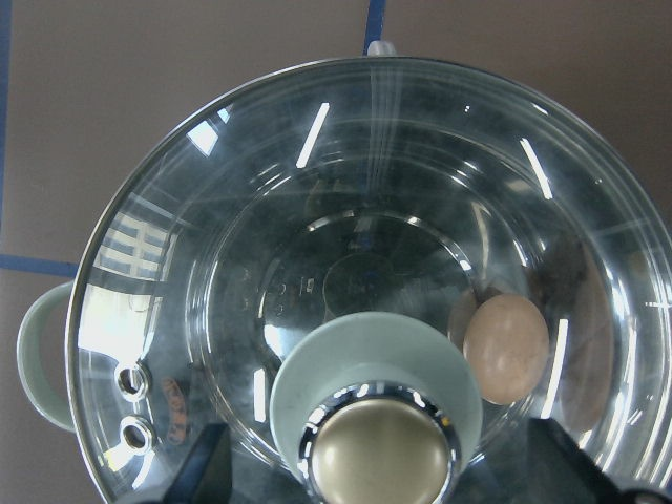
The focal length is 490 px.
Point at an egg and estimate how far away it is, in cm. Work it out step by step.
Location: (507, 331)
Endpoints: (488, 300), (528, 392)
Size in pixels = √((528 - 488)² + (392 - 300)²) = 100 px
Physical size ≈ 4.9 cm
Distance = focal length · physical size / size in pixels = 490 · 4.9 / 100 = 24.0 cm
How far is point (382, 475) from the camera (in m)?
0.126
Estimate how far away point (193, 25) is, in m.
0.310
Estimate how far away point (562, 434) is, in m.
0.122
